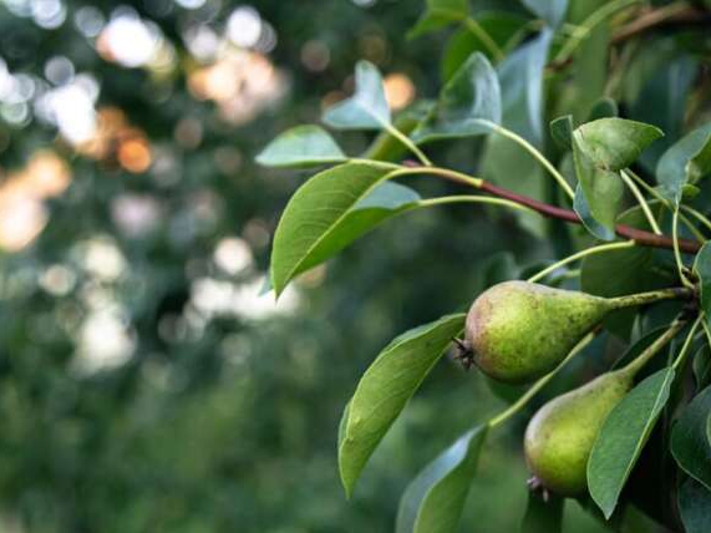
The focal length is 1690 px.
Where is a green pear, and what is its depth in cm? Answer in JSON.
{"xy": [536, 325], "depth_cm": 50.1}
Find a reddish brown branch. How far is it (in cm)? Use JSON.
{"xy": [572, 216], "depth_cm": 56.0}
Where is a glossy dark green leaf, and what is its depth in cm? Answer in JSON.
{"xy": [432, 524], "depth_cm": 57.4}
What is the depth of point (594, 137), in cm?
50.0
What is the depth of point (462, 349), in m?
0.505
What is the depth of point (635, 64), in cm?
78.0
